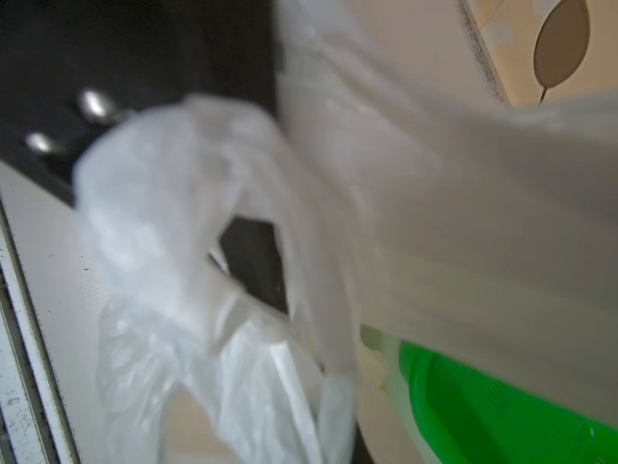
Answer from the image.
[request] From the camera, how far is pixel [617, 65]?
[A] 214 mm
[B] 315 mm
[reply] B
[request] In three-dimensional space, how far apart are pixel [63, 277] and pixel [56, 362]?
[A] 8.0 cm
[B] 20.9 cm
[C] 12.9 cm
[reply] A
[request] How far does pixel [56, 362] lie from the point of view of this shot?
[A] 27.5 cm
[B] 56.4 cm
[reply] A
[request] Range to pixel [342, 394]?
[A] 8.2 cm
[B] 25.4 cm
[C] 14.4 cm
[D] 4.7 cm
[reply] A
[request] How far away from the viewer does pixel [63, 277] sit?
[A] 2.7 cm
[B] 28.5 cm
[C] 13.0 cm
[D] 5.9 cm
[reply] B
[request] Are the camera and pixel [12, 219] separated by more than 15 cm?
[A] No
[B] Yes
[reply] B
